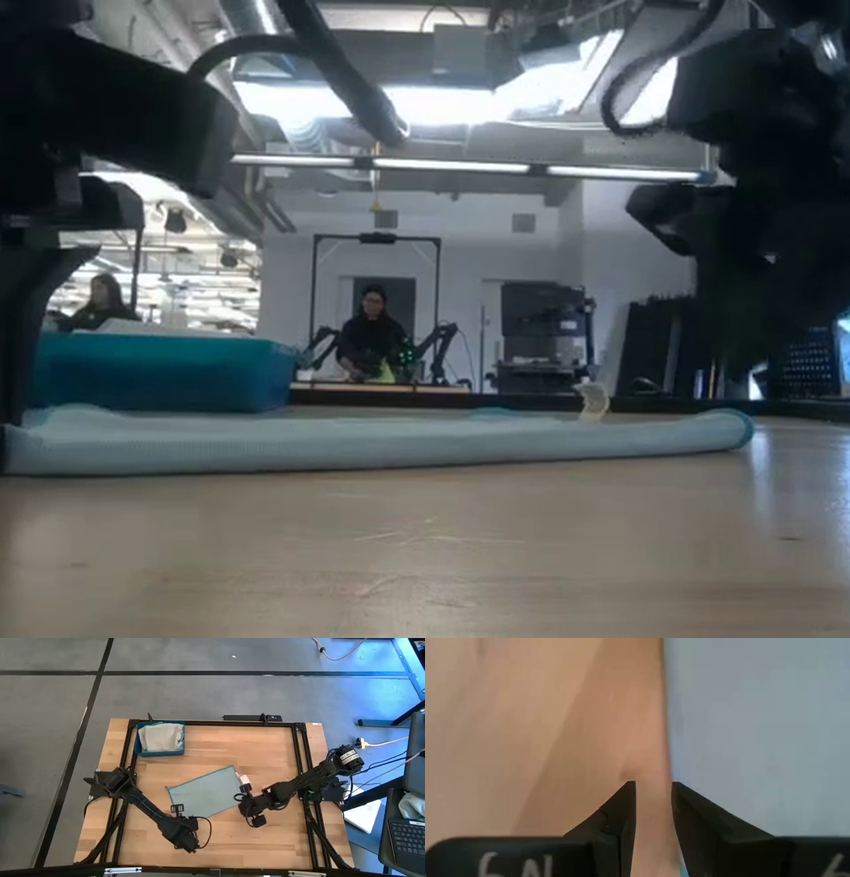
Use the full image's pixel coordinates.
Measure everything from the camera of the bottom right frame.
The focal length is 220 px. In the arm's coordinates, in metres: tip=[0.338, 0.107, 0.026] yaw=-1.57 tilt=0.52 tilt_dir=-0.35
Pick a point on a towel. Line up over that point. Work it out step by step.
Towel: at (757, 731)
Going straight down, the gripper lands at: (643, 792)
Gap right in the image ≈ 0.088 m
Gap up in the image ≈ 0.046 m
Image right, in the arm's axes = (cos(yaw), sin(yaw)) = (cos(-1.57), sin(-1.57)) = (0.001, -1.000)
Image up, in the arm's axes = (-sin(yaw), cos(yaw)) = (1.000, 0.001)
Move = gap right × image right + gap up × image up = 0.088 × (0.001, -1.000) + 0.046 × (1.000, 0.001) = (0.046, -0.088) m
New position = tip + move = (0.338, 0.107) + (0.046, -0.088) = (0.384, 0.019) m
Length of the move = √(0.046² + (-0.088)²) = 0.099 m
Lined up already (within 0.02 m)? 0.099 ≥ 0.02, so no
